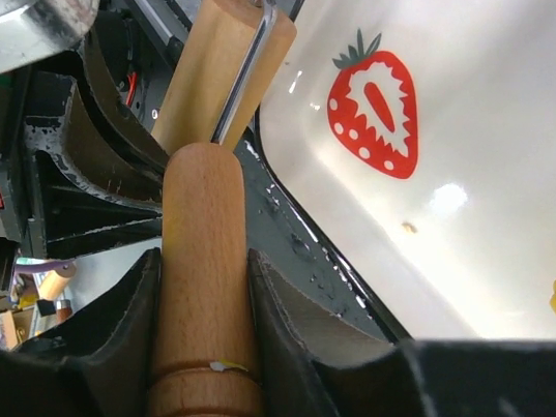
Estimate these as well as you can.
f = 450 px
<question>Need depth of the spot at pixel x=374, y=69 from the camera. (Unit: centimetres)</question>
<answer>21.0 cm</answer>
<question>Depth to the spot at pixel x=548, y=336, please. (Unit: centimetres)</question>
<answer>17.3 cm</answer>
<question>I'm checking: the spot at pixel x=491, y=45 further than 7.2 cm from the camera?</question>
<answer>yep</answer>
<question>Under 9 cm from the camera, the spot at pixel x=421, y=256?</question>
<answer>nope</answer>
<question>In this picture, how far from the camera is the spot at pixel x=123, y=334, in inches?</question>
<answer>3.0 in</answer>
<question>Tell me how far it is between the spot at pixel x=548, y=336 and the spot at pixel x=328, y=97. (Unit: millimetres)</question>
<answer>135 mm</answer>
